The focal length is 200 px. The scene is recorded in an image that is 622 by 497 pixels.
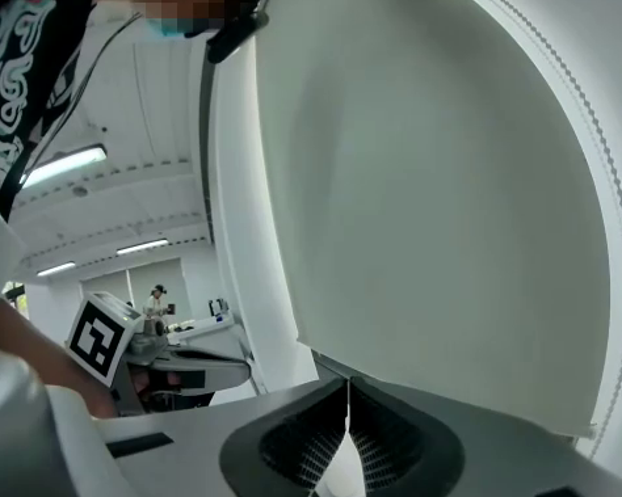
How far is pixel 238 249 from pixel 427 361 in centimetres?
68.3

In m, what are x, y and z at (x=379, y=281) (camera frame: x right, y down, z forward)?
(0.105, 0.049, 0.288)

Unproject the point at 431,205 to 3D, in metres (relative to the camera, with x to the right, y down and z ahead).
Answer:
(0.133, -0.053, 0.200)

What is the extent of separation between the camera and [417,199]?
8.48 inches

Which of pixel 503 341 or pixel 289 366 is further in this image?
pixel 289 366

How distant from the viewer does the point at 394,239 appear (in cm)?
25.6

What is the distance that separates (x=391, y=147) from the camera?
241 millimetres

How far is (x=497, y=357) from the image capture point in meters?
0.128

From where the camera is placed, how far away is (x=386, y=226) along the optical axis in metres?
0.266

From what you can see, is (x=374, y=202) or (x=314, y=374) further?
(x=314, y=374)

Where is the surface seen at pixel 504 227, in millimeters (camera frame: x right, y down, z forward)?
(171, -26, 130)

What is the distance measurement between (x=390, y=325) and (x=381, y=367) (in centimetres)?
9.7

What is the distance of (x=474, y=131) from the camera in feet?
0.471

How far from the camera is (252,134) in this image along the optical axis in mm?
835

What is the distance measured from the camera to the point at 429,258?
208 millimetres

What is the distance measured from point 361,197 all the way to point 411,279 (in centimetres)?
15.0

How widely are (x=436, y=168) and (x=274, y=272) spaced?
0.644m

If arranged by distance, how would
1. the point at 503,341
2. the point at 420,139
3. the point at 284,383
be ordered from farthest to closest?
the point at 284,383, the point at 420,139, the point at 503,341

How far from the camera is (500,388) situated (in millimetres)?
119

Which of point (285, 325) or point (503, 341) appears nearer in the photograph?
point (503, 341)

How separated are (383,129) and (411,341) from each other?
0.303 meters

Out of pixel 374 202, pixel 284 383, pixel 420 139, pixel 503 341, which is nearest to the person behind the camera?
pixel 503 341

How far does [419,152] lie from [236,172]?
738 millimetres
